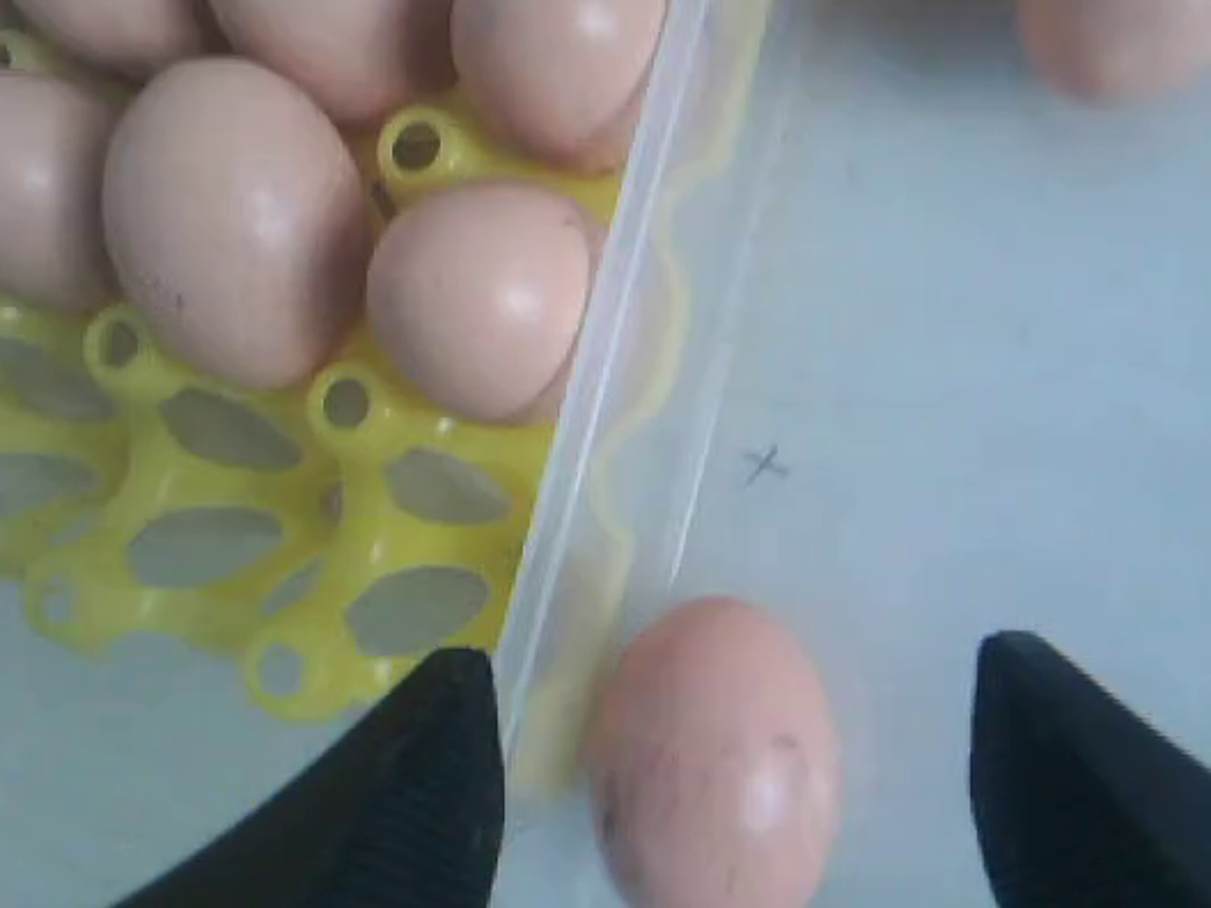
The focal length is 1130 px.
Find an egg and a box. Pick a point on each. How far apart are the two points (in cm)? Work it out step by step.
Egg: pixel (719, 776), depth ≈ 17.7 cm
Box: pixel (657, 248), depth ≈ 19.3 cm
Difference across the image ≈ 8.6 cm
Depth difference = 19.3 − 17.7 = 1.6 cm
Total distance = √(difference across the image² + depth difference²) = √(8.6² + 1.6²) = 8.7 cm
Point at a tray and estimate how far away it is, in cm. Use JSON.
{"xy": [127, 569], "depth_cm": 21.1}
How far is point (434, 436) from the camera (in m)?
0.200
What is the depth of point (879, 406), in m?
0.222
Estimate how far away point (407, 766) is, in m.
0.091
